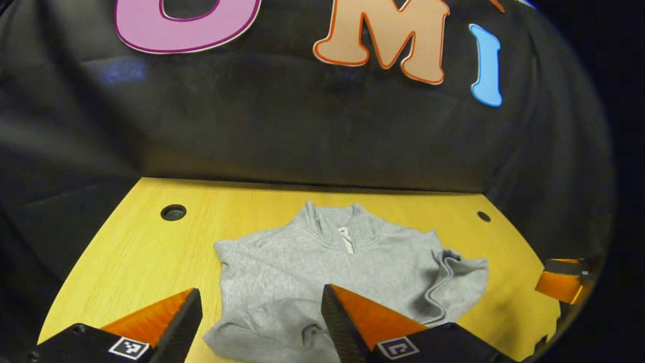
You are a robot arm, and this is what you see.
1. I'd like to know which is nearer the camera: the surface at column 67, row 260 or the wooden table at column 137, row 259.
The wooden table at column 137, row 259 is closer.
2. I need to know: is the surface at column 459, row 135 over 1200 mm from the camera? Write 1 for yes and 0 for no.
0
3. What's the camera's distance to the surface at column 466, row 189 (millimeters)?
Roughly 656 mm from the viewpoint.
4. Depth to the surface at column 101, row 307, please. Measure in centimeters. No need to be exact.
Roughly 18 cm from the viewpoint.
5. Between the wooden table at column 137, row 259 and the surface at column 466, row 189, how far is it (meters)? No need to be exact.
Somewhere around 0.86 m.
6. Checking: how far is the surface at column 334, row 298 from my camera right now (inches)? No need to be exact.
5 in or so.
